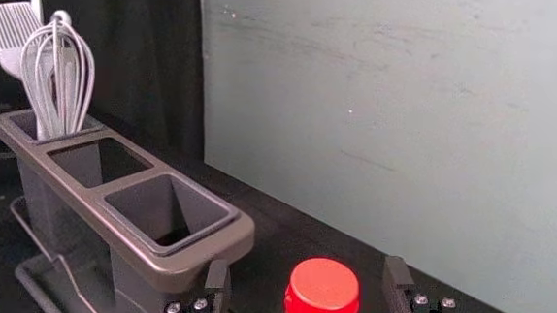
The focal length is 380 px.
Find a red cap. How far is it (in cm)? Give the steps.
Location: (322, 297)
Edge pixels: (284, 303), (359, 303)
Span in pixels = 359 - 284 = 75 px
Real span ≈ 3.0 cm
Depth = focal length × real span / span in pixels = 380 × 3.0 / 75 = 15.2 cm
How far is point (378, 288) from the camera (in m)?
0.388
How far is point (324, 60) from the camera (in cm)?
75.7
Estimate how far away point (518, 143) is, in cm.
59.2
